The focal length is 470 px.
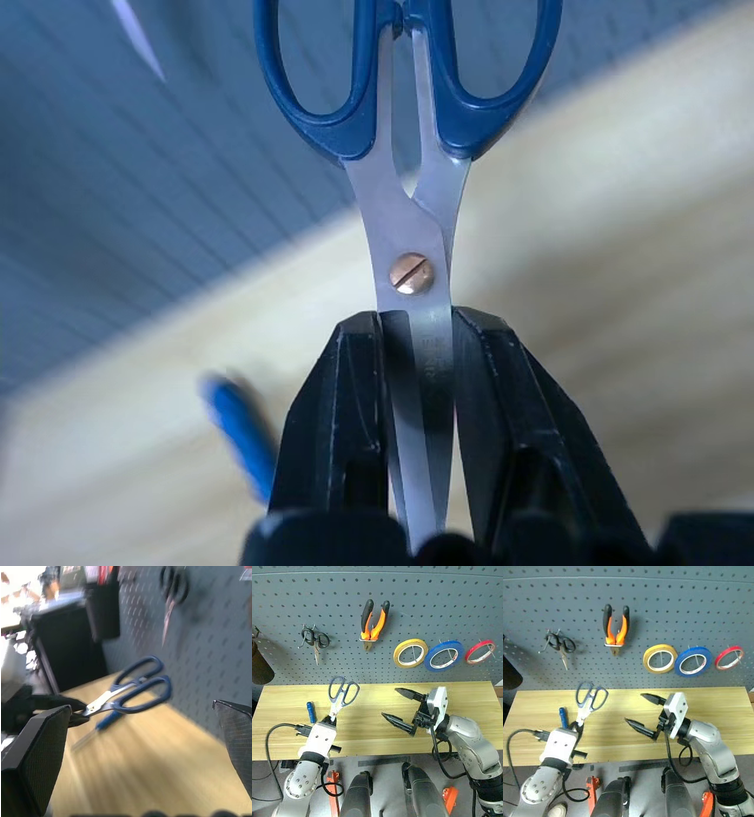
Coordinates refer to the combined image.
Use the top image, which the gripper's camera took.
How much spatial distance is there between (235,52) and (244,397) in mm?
198

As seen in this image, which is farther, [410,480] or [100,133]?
[100,133]

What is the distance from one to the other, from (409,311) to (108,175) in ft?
0.815

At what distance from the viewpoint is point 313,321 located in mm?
302

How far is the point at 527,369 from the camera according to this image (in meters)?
0.076

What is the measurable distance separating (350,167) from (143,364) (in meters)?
0.322

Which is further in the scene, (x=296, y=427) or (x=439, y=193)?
(x=439, y=193)

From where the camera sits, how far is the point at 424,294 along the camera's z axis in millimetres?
99

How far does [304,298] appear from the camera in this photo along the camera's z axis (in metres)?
0.316

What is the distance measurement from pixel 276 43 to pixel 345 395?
3.37 inches

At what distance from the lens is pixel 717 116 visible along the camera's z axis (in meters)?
0.246

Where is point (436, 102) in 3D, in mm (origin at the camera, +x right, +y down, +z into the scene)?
(13, -40, 101)

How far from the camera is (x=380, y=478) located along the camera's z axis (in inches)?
2.44

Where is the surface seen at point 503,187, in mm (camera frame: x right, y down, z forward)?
(77, -59, 282)

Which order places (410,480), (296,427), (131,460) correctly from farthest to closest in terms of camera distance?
(131,460)
(410,480)
(296,427)

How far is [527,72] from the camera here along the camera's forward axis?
0.100m

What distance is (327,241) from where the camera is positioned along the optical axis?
1.101 feet
